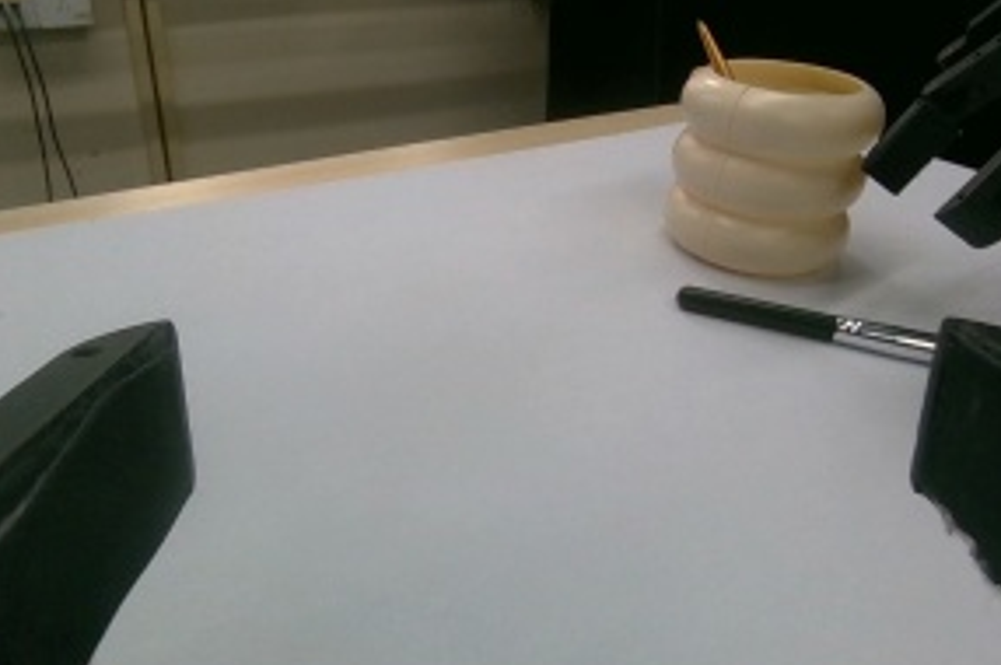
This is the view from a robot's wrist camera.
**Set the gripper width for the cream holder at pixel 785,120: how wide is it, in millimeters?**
About 98 mm, judging by the image.

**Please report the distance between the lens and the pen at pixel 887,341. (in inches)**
About 13.7 in.

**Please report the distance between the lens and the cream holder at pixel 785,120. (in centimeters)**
36.7 cm from the camera.

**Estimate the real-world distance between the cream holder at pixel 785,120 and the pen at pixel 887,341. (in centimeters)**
My estimate is 11.5 cm.

